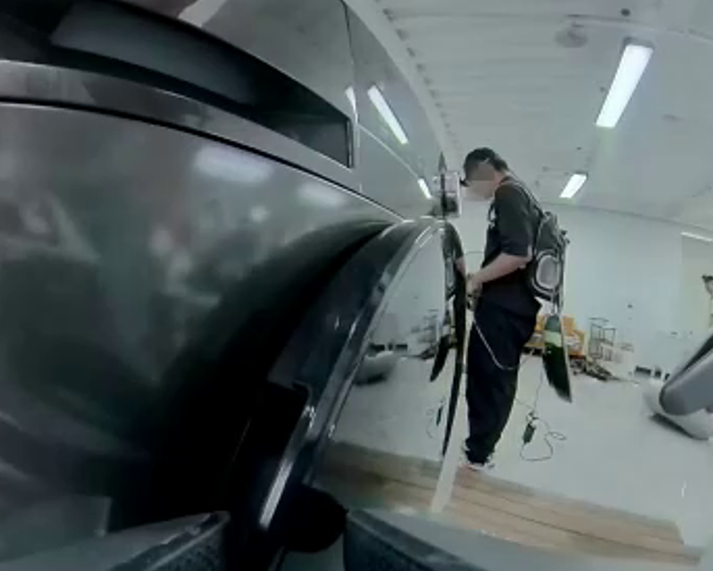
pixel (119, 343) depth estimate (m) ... 0.070
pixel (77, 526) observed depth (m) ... 0.053
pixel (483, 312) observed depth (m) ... 1.458
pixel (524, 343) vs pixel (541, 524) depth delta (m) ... 0.546
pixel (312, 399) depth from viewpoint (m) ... 0.093
